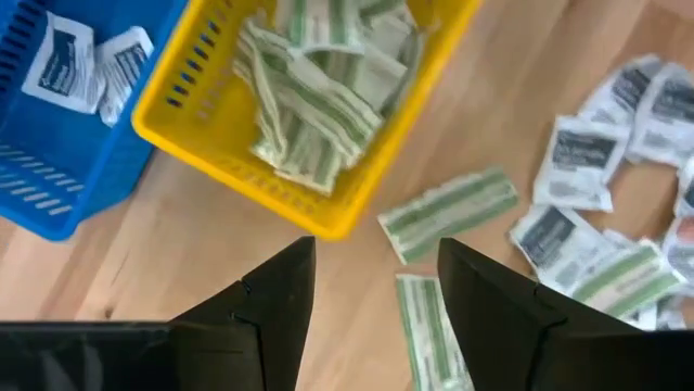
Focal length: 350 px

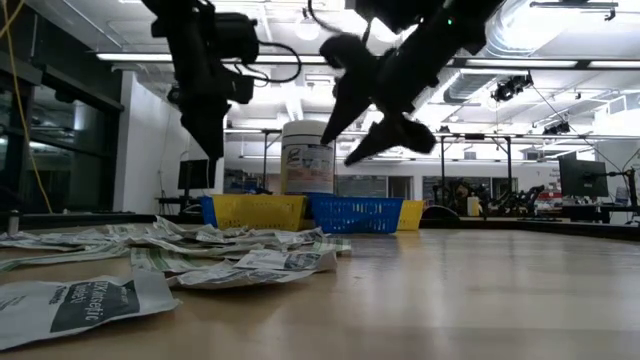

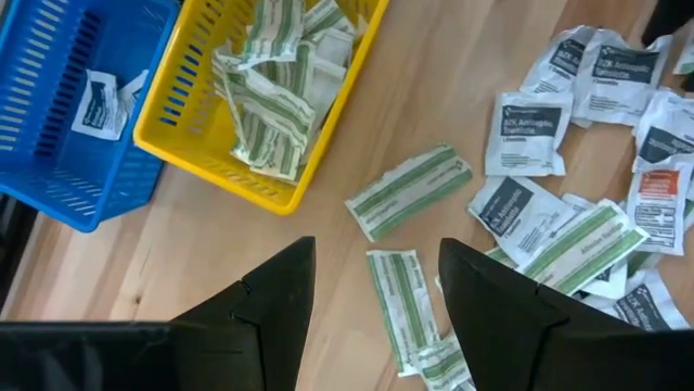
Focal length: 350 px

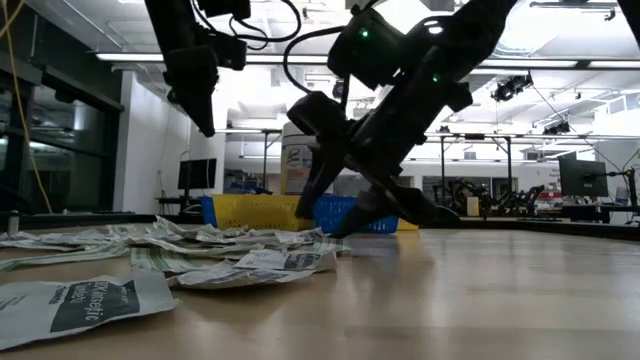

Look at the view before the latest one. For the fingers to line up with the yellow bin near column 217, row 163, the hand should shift ten centimetres to the left.
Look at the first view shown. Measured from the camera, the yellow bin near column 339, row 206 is eighteen centimetres away.
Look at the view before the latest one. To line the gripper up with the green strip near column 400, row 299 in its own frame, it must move nine centimetres down.
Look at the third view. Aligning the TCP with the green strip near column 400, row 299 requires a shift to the right.
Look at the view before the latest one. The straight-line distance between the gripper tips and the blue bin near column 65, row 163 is twenty-nine centimetres.
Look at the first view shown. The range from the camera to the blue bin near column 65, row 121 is twenty-one centimetres.
